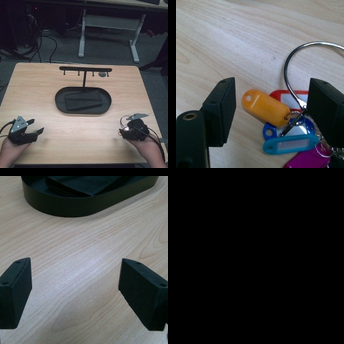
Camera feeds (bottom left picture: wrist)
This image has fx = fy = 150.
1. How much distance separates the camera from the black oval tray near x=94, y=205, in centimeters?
23 cm
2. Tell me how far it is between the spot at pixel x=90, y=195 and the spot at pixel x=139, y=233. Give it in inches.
3 in
